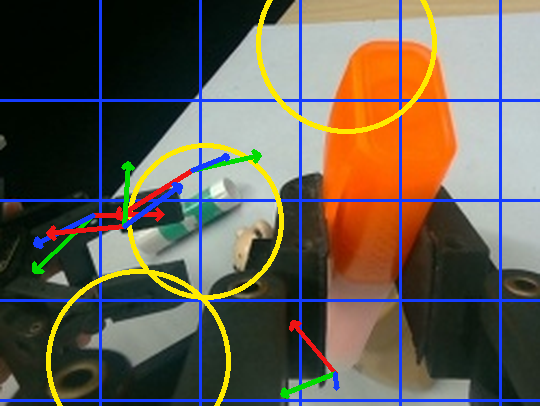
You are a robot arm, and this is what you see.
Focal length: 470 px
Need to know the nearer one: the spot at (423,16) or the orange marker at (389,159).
the orange marker at (389,159)
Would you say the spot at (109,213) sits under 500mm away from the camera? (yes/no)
yes
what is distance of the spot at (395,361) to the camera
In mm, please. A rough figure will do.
197mm
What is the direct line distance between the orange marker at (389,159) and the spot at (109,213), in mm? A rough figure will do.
265mm
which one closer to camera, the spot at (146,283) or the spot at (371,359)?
the spot at (371,359)
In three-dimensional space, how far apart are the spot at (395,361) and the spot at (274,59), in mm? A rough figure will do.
391mm
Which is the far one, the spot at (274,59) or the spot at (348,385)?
the spot at (274,59)
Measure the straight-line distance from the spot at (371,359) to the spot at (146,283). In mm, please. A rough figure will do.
110mm
